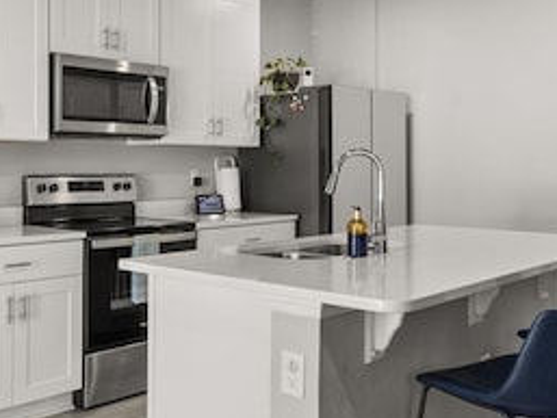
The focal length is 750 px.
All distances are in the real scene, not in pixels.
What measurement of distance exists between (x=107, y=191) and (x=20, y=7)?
1.27 meters

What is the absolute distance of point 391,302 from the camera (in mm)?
1771

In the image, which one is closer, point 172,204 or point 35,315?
point 35,315

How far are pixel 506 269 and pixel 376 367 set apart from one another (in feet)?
1.63

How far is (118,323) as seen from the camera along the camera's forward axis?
3784 mm

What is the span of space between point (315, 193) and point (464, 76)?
1.34 metres

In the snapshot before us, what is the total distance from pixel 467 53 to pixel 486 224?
1.17 metres

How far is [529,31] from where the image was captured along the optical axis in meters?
4.79

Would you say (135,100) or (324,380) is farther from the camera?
(135,100)

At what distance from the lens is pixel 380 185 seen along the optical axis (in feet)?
8.62

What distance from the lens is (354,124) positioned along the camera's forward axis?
4893 mm

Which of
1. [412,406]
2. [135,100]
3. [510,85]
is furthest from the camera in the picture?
[510,85]

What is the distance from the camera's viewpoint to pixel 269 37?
18.5 feet

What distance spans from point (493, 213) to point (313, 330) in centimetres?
327

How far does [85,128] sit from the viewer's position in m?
3.88

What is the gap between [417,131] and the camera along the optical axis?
536 cm

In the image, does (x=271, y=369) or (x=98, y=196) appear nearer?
(x=271, y=369)

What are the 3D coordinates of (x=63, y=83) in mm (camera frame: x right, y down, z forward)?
(-1096, -643, 3753)

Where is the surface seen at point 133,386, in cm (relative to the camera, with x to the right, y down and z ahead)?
(-75, 91, 387)

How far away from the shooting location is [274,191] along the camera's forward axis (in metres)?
5.08

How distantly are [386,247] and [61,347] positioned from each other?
1669 millimetres

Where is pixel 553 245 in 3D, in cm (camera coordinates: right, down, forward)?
(107, 14, 298)

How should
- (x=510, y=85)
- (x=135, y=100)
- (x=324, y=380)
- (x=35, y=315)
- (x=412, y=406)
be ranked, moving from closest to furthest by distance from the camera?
1. (x=324, y=380)
2. (x=412, y=406)
3. (x=35, y=315)
4. (x=135, y=100)
5. (x=510, y=85)
